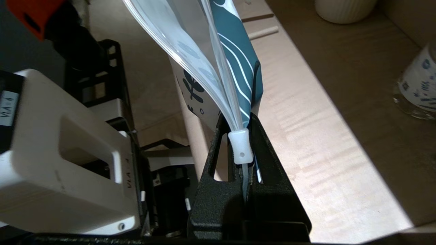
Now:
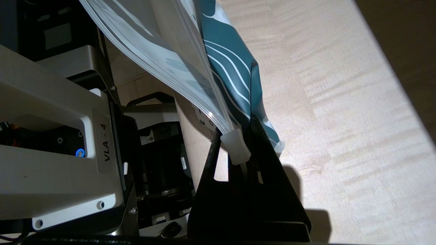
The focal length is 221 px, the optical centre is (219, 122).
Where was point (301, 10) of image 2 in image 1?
[275, 72]
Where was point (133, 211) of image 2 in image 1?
[148, 234]
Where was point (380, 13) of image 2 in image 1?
[327, 73]
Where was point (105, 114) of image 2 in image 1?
[128, 151]
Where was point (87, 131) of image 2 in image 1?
[115, 162]
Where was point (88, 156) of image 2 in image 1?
[116, 181]
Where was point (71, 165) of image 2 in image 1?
[106, 186]
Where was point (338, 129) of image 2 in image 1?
[304, 149]
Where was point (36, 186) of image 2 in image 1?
[87, 195]
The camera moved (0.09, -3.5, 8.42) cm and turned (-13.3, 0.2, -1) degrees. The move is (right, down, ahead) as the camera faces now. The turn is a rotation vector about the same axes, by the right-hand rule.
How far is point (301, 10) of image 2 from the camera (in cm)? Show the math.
Match in image 1: (275, 72)
Lens distortion: small
Without the rotation = (275, 72) rotated by (13.3, -0.2, 1) degrees = (280, 15)
Disparity in x = 280 − 301 = -21 px
Pixels from centre = 280 − 219 = 61 px
Depth = (focal length × move right − pixels from centre × move ahead) / disparity = (221 × 0.09 − 61 × 8.42) / (-21) = (19.89 − 513.62) / (-21) = -493.73 / (-21) = 23.5 cm
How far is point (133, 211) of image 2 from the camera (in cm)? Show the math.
Match in image 1: (148, 234)
Lens distortion: small
Without the rotation = (148, 234) rotated by (13.3, -0.2, 1) degrees = (152, 174)
Disparity in y = 174 − 211 = -37 px
Pixels from centre = 174 − 122 = 52 px
Depth = (focal length × move down − pixels from centre × move ahead) / disparity = (221 × (-3.5) − 52 × 8.42) / (-37) = (-773.5 − 437.84) / (-37) = -1211.34 / (-37) = 32.7 cm
